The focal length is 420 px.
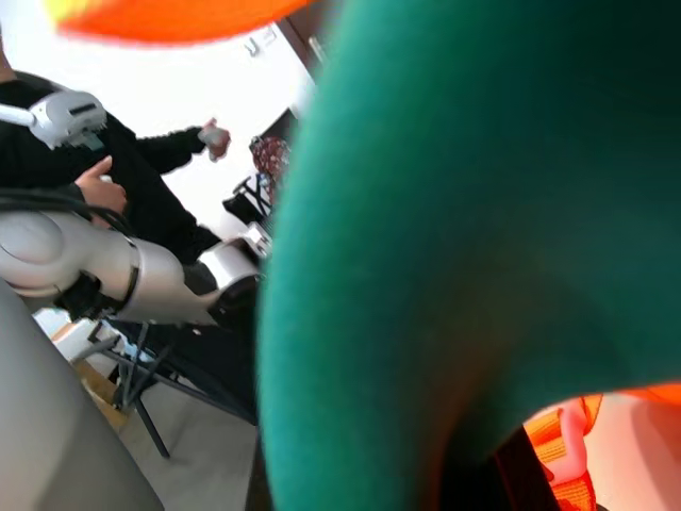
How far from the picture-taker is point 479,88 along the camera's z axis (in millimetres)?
45

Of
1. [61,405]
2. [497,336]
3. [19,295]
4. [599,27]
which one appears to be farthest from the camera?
[19,295]

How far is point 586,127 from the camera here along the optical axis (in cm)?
4.8

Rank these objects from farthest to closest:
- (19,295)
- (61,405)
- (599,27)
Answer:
(19,295)
(61,405)
(599,27)

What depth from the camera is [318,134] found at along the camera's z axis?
4.8 centimetres

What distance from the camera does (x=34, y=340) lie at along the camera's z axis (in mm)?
202

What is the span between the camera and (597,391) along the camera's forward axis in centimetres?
6.9

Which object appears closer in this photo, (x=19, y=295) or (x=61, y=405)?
(x=61, y=405)

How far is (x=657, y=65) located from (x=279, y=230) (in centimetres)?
4.5

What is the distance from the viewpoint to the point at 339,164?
4.6 centimetres

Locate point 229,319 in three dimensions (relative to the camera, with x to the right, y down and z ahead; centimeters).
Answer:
(-9.5, 5.9, 37.9)

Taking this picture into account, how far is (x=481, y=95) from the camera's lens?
0.148 ft

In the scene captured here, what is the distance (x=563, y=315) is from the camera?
63 millimetres

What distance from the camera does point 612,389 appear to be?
0.07 m

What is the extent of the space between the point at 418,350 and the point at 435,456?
0.69 inches

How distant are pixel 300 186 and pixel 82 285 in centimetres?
30.1

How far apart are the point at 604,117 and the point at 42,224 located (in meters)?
0.32

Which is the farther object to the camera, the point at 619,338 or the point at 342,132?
the point at 619,338

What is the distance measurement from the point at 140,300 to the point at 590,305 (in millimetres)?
329

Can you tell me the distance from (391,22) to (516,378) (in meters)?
0.06

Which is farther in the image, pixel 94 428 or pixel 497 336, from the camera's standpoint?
pixel 94 428

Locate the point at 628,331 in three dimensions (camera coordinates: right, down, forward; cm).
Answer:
(4.5, 1.2, 6.4)

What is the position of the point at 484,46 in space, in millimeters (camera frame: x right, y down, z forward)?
(16, -22, 43)
